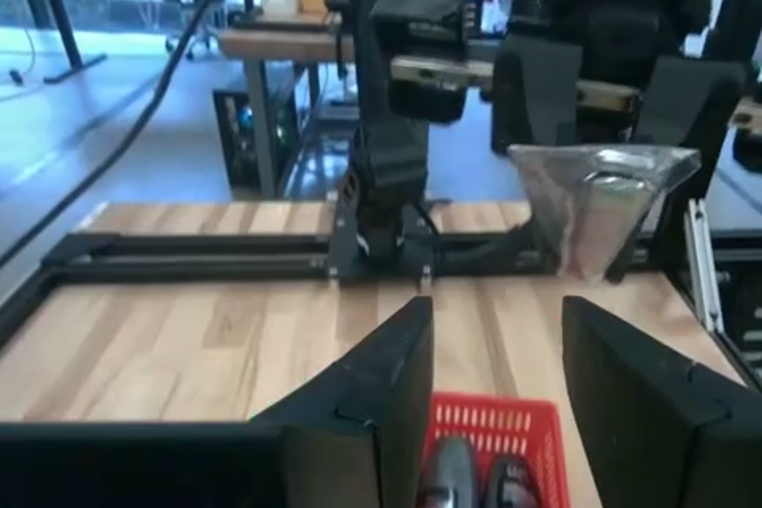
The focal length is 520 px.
In 3D, how far are the fingertips from the red basket at pixel (509, 424)?
1: 11.1 centimeters
2: 33.2 centimeters
3: 19.2 centimeters
4: 57.6 centimeters
2
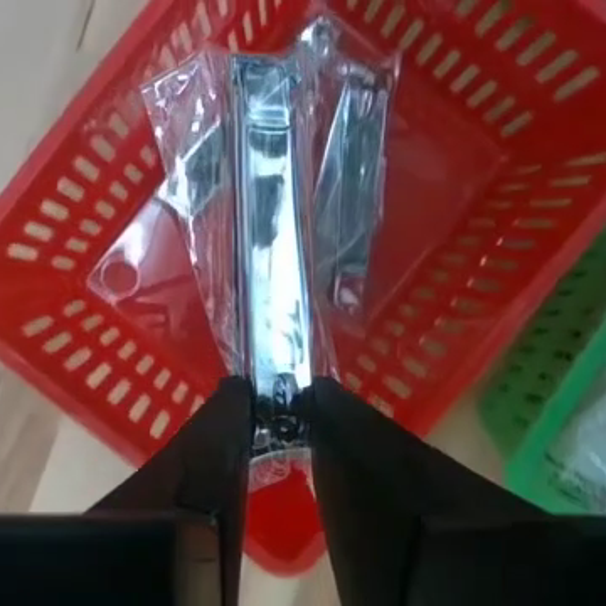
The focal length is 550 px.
In 3D, how far are the fingertips from the red basket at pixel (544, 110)?
1: 5.5 centimeters
2: 11.7 centimeters
2
